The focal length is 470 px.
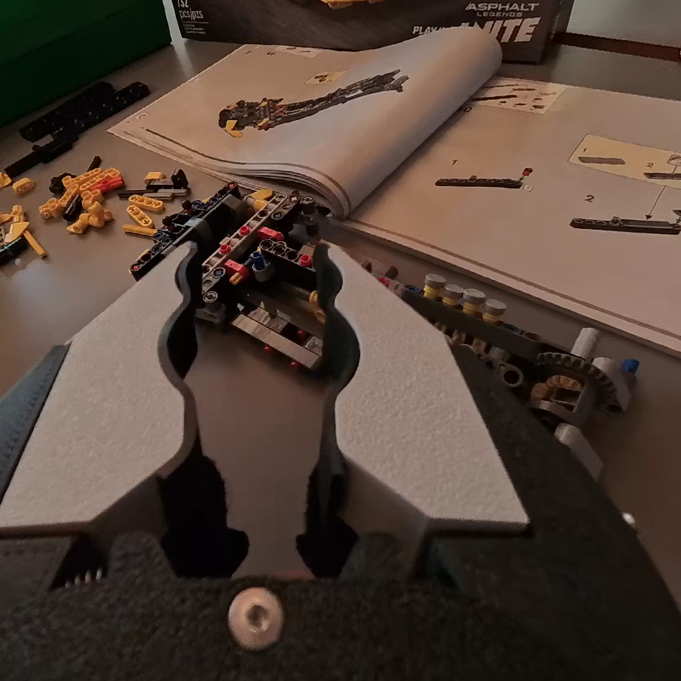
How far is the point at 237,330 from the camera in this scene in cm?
23.7

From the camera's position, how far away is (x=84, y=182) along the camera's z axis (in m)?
0.32

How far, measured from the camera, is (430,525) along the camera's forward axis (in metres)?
0.07

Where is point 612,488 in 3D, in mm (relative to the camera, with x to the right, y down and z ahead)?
(90, 49, 187)

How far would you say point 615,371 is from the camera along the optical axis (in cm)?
18.9

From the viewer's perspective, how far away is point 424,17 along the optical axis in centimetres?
37.0

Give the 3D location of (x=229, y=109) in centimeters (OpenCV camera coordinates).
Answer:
(-10.0, -20.0, 37.4)

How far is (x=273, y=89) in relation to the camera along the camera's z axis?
387 mm

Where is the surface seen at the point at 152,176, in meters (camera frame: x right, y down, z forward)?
(-0.144, -0.123, 0.319)

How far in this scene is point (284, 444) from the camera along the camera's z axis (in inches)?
7.89

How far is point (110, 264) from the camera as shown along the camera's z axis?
0.900 ft

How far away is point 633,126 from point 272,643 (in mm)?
351

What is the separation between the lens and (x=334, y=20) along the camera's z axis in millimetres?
402
